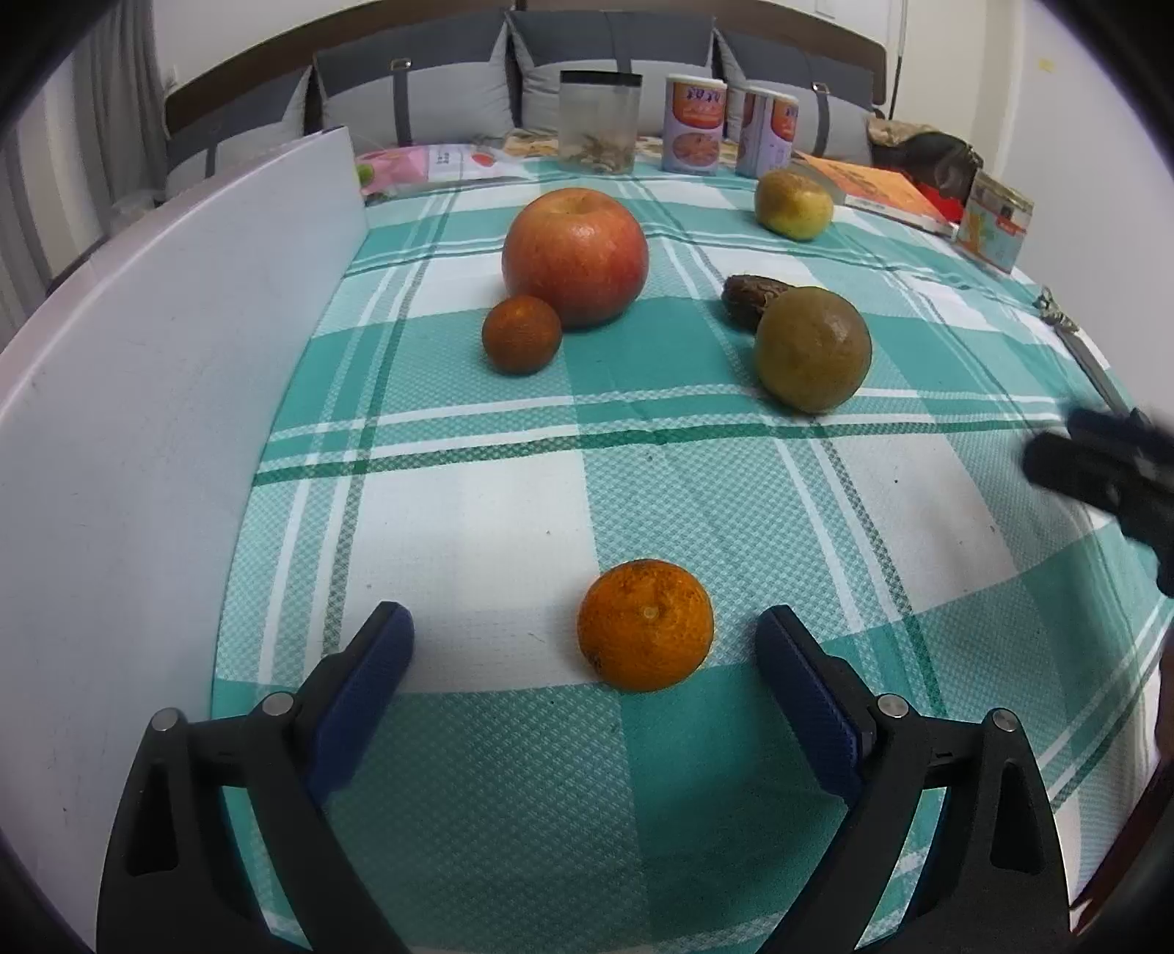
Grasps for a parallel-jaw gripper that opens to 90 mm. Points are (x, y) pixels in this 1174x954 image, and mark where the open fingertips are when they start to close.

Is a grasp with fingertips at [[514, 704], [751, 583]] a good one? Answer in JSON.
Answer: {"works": true}

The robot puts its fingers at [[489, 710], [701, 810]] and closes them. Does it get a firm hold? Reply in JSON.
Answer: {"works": false, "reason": "misses"}

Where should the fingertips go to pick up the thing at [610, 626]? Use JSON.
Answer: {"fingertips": [[539, 602], [743, 669]]}

